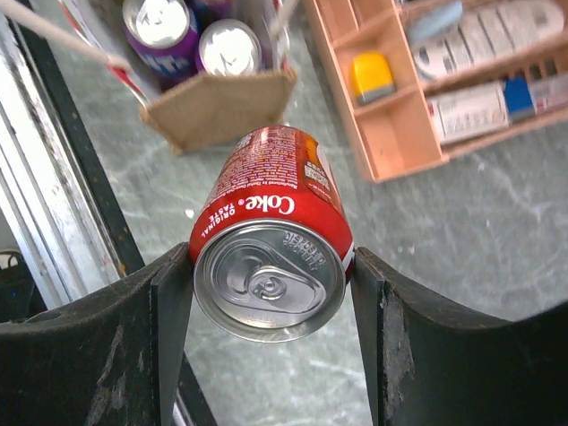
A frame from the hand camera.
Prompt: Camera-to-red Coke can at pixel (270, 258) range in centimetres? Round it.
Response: 12 centimeters

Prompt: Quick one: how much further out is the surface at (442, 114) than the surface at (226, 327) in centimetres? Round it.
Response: 28 centimeters

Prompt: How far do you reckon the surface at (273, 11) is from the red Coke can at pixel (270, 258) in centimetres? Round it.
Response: 26 centimeters

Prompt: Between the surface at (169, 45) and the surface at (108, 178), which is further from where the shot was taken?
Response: The surface at (108, 178)

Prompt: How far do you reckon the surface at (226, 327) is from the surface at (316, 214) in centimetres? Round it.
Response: 6 centimeters

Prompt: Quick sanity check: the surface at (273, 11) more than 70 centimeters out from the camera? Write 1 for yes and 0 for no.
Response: 0

